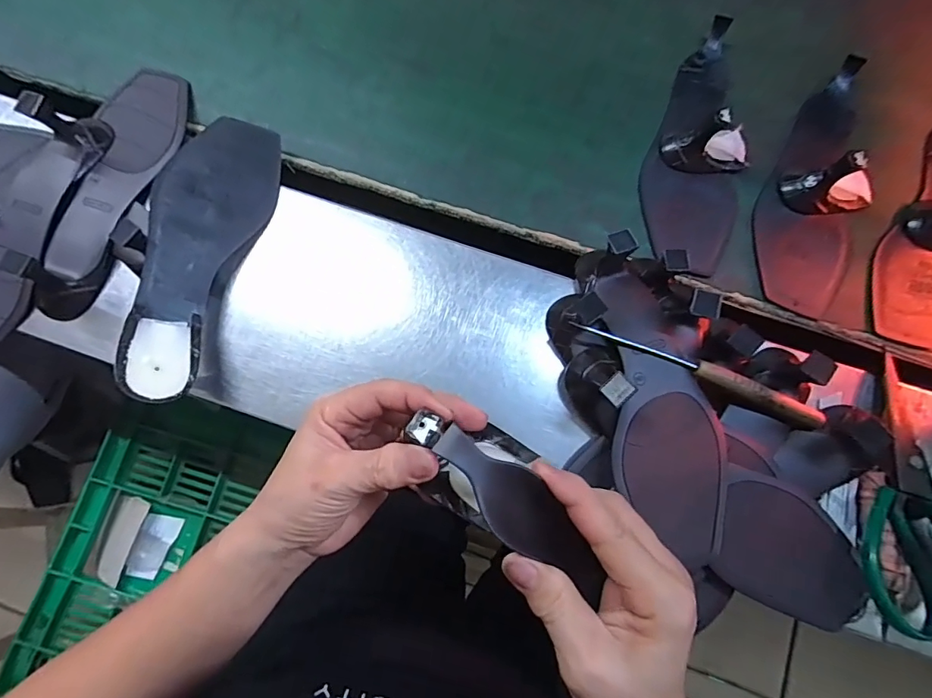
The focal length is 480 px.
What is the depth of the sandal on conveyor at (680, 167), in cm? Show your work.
Edge pixels: (723, 15), (677, 251)
Real span ≈ 22.1 cm
Span in pixels = √((723 − 677)² + (251 − 15)²) = 240 px
Depth = focal length × real span ÷ span in pixels = 480 × 22.1 ÷ 240 = 44.2 cm
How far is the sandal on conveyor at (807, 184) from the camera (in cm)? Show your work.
Edge pixels: (866, 59), (773, 304)
Real span ≈ 23.7 cm
Span in pixels = √((866 − 773)² + (304 − 59)²) = 262 px
Depth = focal length × real span ÷ span in pixels = 480 × 23.7 ÷ 262 = 43.4 cm
